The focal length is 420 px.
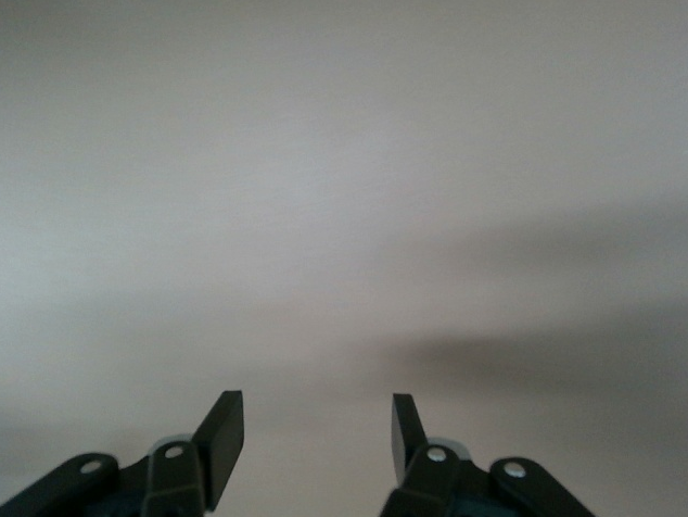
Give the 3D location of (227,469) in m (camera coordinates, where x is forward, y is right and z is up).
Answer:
(0.136, -0.038, -0.069)

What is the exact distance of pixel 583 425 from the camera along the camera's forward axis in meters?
0.238

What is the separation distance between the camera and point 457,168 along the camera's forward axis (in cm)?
24.0

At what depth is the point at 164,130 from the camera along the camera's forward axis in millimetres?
284

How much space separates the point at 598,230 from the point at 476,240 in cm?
6.3

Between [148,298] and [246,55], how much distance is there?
0.589 ft

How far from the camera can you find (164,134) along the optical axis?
0.284 meters

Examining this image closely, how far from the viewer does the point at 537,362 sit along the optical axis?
0.240 metres

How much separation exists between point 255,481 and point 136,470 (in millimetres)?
211

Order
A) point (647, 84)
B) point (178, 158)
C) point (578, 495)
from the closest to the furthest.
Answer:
1. point (647, 84)
2. point (578, 495)
3. point (178, 158)

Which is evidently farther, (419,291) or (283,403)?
(283,403)

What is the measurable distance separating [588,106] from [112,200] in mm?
309

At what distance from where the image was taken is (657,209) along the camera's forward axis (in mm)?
217

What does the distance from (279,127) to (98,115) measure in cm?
13.9

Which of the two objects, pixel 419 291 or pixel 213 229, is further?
pixel 213 229

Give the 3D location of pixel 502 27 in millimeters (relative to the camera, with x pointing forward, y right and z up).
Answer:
(225, 86, 125)

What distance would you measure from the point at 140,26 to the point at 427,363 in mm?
289

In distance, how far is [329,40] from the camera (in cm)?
25.0

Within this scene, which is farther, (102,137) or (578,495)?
(102,137)

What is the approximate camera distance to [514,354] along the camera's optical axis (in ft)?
0.796

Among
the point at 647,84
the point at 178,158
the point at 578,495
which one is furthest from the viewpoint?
the point at 178,158

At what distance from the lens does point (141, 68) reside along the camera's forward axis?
11.15 inches

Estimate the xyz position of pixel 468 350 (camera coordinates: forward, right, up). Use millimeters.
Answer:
(249, 74, -55)
